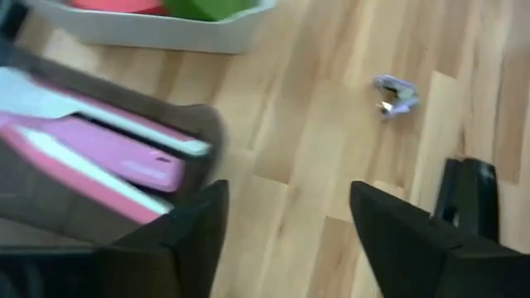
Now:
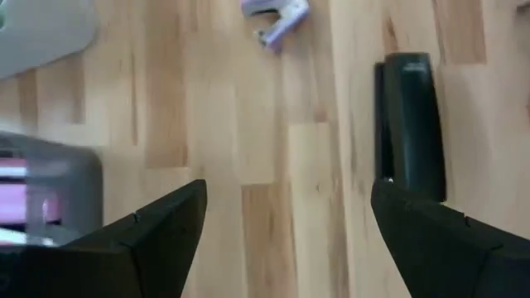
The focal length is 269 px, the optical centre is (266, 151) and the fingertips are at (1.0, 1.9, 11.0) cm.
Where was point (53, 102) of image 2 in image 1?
[190, 85]
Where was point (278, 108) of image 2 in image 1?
[372, 163]
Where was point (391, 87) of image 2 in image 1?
[465, 181]
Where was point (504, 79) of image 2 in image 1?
[528, 202]
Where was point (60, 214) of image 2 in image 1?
[178, 189]
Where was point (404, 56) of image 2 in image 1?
[482, 163]
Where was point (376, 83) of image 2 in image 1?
[445, 172]
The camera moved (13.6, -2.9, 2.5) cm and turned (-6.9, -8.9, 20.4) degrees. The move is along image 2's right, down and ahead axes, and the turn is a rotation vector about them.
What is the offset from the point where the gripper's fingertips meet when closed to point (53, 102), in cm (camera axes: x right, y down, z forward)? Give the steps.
Same point in image 1: (190, 85)
Lens distortion: small
Corrected for the turn = (190, 85) rotated by (6.9, 8.9, -20.4) degrees = (208, 77)
Shift in x = 208 - 53 = 155 px
Pixels from centre = 208 - 266 = -58 px
Depth = (focal length · move right - pixels from centre · move ahead) / shift = (269 · 13.6 - (-58) · 2.5) / 155 = (3658.4 - (-145)) / 155 = 3803.4 / 155 = 24.5 cm
Right of the camera ≈ -19.7 cm
Down from the camera ≈ -4.6 cm
From the fingertips = (right, down, depth) - fingertips = (-19.7, -4.6, 24.5) - (1.0, 1.9, 11.0) = (-20.7, -6.5, 13.5) cm
Between the fingers? no
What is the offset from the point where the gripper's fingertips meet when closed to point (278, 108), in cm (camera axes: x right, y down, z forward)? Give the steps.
Same point in image 1: (372, 163)
Lens distortion: small
Corrected for the turn = (372, 163) rotated by (6.9, 8.9, -20.4) degrees = (416, 82)
Shift in x = 416 - 278 = 138 px
Pixels from centre = 416 - 266 = 150 px
Depth = (focal length · move right - pixels from centre · move ahead) / shift = (269 · 13.6 - 150 · 2.5) / 138 = (3658.4 - 375) / 138 = 3283.4 / 138 = 23.8 cm
Right of the camera = (x - centre x) · depth / focal length = (278 - 266) · 23.8 / 269 = 1.1 cm
Down from the camera = (y - centre y) · depth / focal length = (108 - 151) · 23.8 / 269 = -3.8 cm
From the fingertips = (right, down, depth) - fingertips = (1.1, -3.8, 23.8) - (1.0, 1.9, 11.0) = (0.1, -5.7, 12.8) cm
Between the fingers? no
